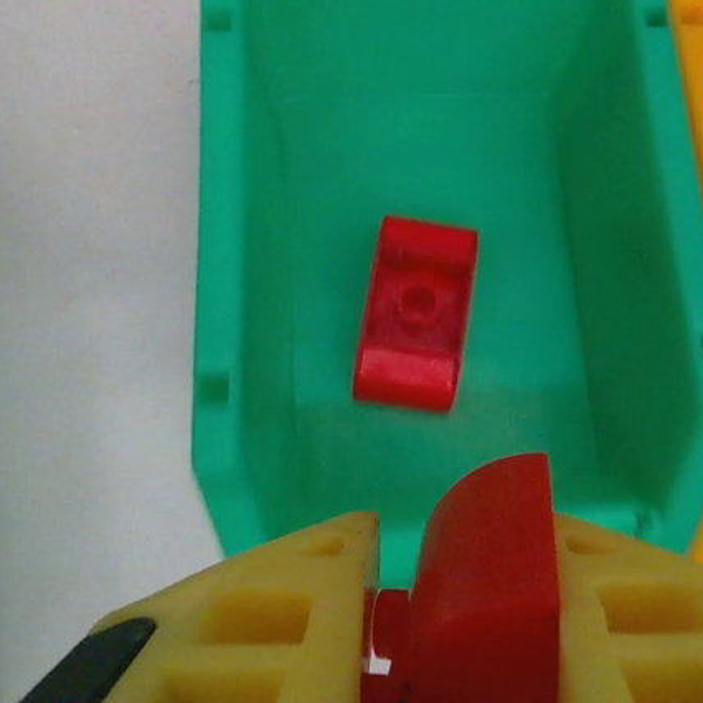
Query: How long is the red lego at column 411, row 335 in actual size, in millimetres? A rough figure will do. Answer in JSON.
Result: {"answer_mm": 58}
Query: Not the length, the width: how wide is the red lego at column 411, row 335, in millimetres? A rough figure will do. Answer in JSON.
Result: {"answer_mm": 31}
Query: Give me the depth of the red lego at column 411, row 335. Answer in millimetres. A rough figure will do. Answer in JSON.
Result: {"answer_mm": 196}
